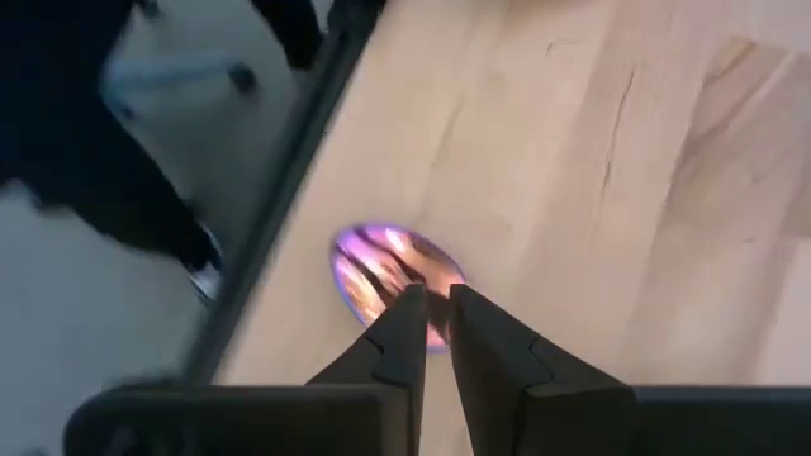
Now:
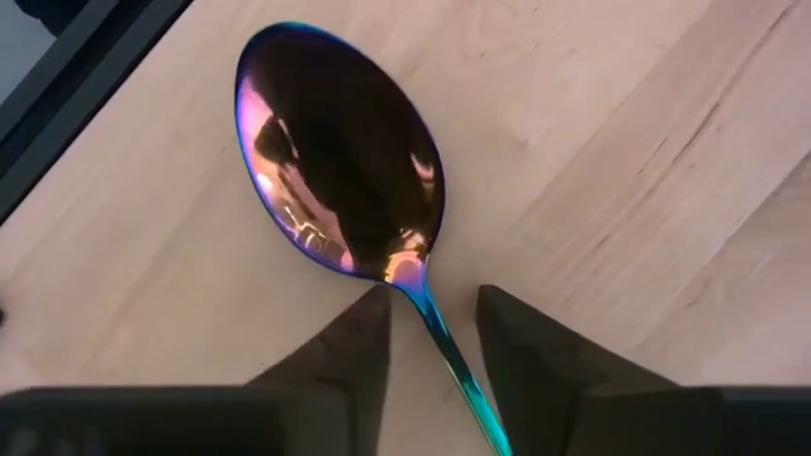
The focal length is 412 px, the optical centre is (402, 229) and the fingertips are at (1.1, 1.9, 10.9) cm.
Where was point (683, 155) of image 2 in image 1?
[606, 186]
